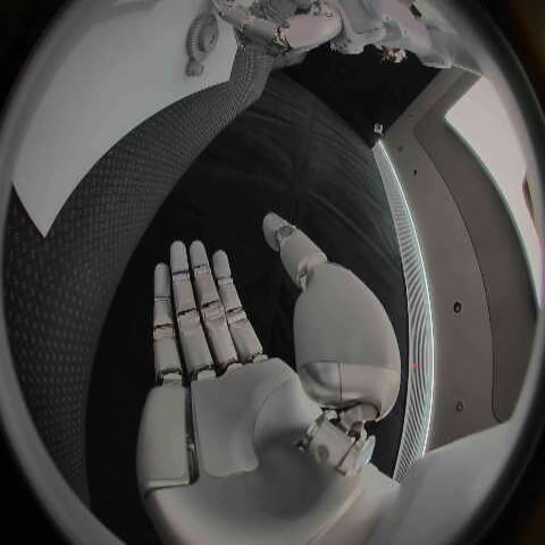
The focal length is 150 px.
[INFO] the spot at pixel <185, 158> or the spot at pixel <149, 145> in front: The spot at pixel <149, 145>
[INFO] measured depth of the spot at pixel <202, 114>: 8.6 inches
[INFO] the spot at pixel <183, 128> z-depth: 7.5 inches
